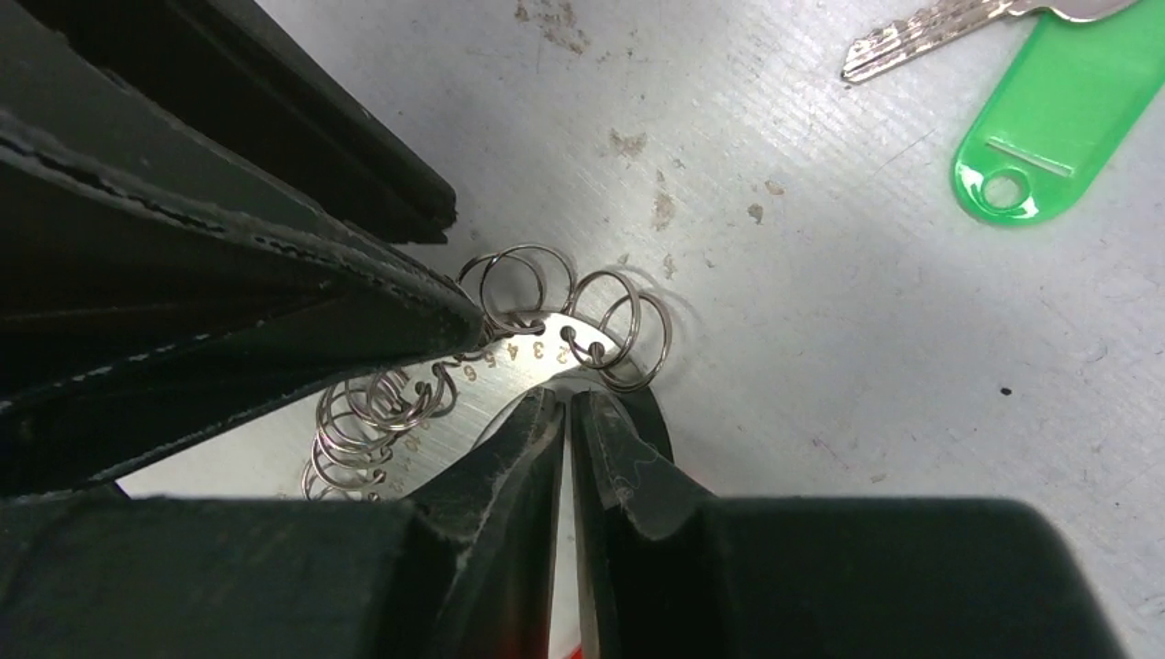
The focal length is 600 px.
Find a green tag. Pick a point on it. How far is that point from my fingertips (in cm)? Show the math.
Where the fingertips would meet: at (565, 401), depth ≈ 14.9 cm
Green tag: at (1086, 76), depth ≈ 10.4 cm
Forward = object depth - fingertip depth = 10.4 - 14.9 = -4.5 cm
Right of the fingertips ≈ 9.3 cm
Down from the fingertips ≈ -6.3 cm
Distance = √(forward² + right² + down²) = √((-4.5)² + 9.3² + (-6.3)²) = 12.1 cm
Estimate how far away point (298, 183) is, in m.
0.12
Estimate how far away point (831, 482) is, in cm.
13.5
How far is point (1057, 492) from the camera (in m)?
0.12
